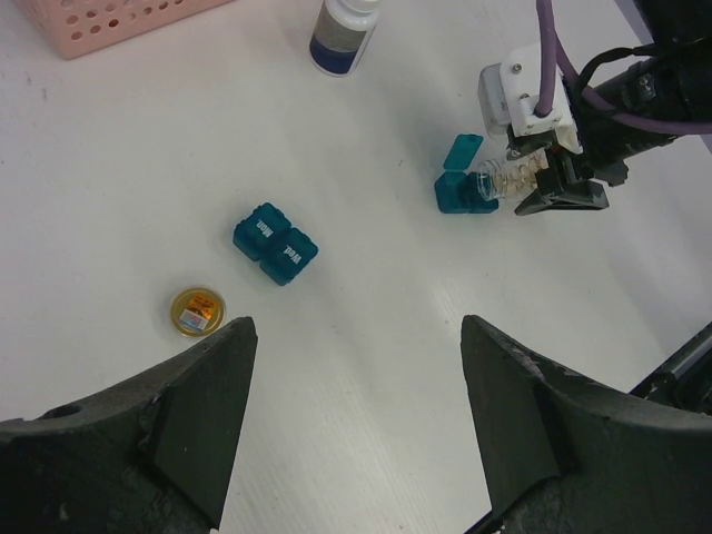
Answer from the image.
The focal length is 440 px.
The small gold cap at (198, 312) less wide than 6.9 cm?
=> yes
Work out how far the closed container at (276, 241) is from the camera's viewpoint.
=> ~33 cm
